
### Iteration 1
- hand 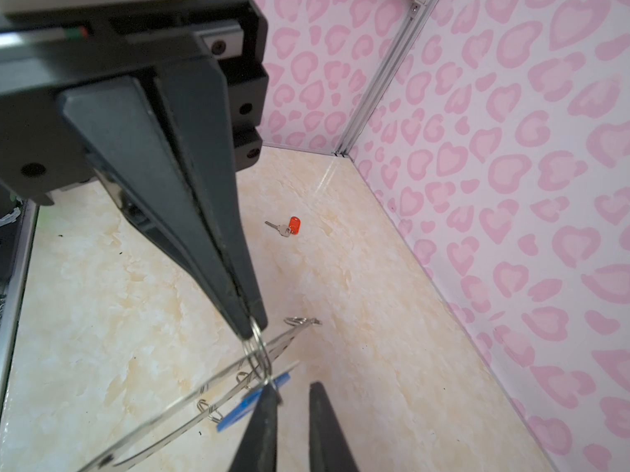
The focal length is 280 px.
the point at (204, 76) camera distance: 8.2 cm
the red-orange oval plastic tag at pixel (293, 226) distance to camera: 56.2 cm
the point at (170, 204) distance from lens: 7.6 cm

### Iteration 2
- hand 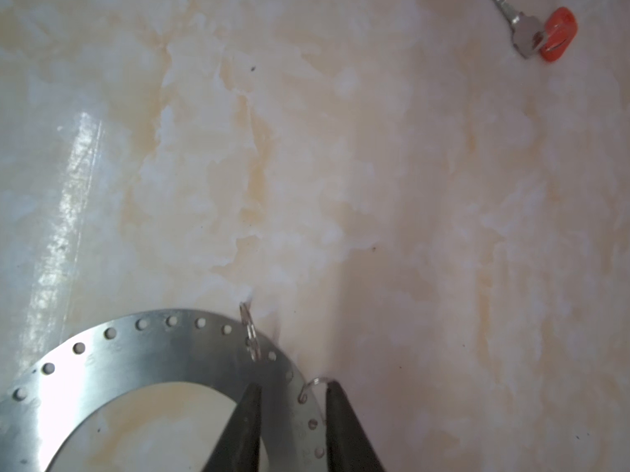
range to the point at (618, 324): 21.0 cm
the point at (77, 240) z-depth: 10.3 cm
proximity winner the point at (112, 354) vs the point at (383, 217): the point at (112, 354)
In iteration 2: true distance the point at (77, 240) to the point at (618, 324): 32.7 cm
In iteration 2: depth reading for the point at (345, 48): 15.4 cm
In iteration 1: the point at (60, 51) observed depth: 6.8 cm
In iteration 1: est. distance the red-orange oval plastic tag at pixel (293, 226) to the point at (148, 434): 37.9 cm
